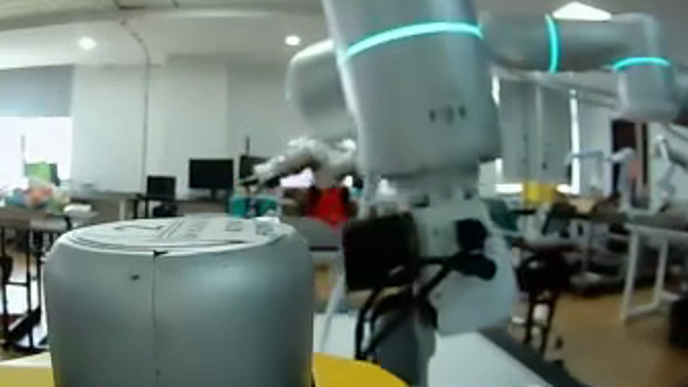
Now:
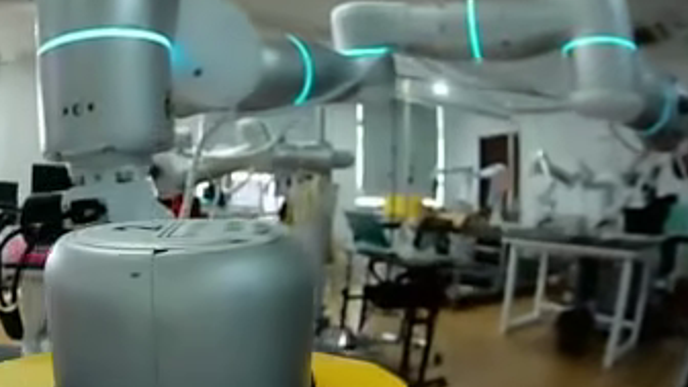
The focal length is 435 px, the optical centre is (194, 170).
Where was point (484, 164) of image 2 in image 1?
[615, 149]
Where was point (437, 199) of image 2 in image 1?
[572, 185]
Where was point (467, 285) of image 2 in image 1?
[595, 273]
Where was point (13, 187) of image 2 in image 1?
[170, 181]
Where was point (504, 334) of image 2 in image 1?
[624, 323]
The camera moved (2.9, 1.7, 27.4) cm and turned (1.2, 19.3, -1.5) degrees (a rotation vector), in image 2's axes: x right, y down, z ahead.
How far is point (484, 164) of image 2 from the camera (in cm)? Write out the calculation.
Same point in image 1: (615, 149)
Lens distortion: too large to triangulate
Estimated depth ≈ 433.5 cm
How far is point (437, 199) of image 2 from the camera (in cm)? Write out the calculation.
Same point in image 1: (572, 185)
Lens distortion: too large to triangulate
Estimated depth ≈ 454.0 cm
